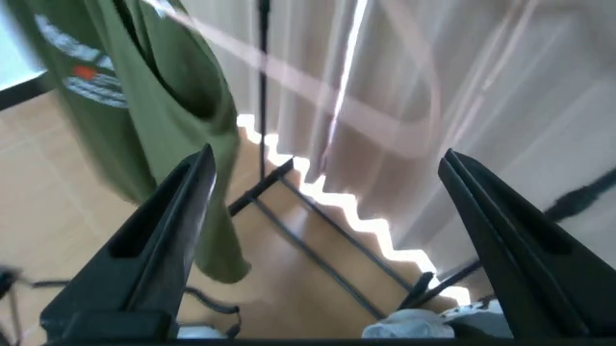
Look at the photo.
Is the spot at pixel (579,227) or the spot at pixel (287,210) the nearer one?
the spot at pixel (579,227)

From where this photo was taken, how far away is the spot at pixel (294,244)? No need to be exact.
approximately 1.3 metres

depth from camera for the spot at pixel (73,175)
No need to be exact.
approximately 1.3 metres

